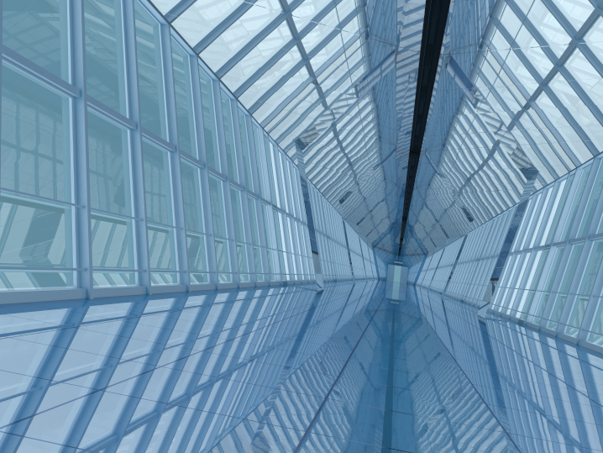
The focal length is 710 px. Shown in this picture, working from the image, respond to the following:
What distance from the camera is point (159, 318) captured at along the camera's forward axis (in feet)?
24.4

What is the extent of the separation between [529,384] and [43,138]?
30944mm

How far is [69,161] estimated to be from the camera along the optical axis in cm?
3222

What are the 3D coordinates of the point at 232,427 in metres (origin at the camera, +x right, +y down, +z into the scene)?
(-0.30, 0.83, 3.48)

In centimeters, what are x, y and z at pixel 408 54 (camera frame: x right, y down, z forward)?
(148, -229, 955)

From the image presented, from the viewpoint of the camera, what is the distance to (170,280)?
27196 mm

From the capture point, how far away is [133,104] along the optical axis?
34.4 feet

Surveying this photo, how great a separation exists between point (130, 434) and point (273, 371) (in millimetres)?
2245

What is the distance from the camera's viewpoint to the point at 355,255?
60.6 m

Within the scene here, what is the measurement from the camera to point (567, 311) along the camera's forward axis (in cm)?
1729

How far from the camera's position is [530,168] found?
20.9 meters

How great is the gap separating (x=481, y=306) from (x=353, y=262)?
3715 cm

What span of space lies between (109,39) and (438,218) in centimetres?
1950

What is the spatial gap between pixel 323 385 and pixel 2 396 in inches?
88.1

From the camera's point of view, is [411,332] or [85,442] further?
[411,332]

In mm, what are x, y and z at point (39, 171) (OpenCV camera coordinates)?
(-12039, -2498, 33303)

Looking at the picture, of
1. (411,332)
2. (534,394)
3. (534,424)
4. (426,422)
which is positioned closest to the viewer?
(426,422)

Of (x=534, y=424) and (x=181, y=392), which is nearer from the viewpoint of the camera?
(x=181, y=392)

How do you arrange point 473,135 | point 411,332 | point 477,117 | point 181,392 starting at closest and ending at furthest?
point 181,392 < point 411,332 < point 477,117 < point 473,135

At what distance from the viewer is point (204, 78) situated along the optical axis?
3337 centimetres

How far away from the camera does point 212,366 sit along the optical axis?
508 centimetres

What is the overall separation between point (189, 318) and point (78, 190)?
6.53 feet

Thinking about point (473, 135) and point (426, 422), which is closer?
point (426, 422)
